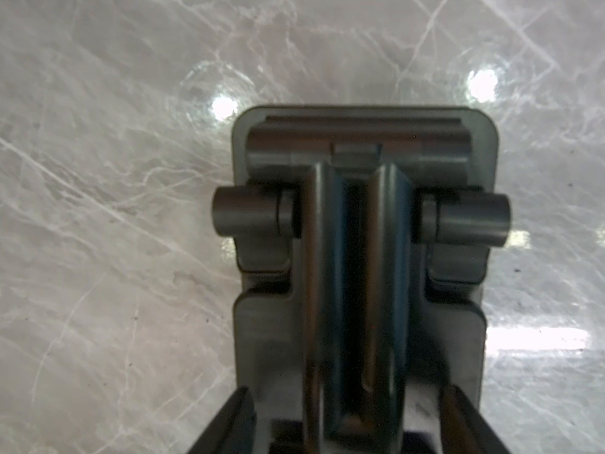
pixel <580, 310> depth (from camera) (centimeters) = 9.9
estimated depth of pixel <297, 359> (centimeters) = 10.2
estimated depth of pixel <173, 326> (centimeters) = 13.2
viewer distance to pixel <517, 340> (centimeters) = 10.6
sensor-to-pixel <177, 7> distance (centimeters) = 9.9
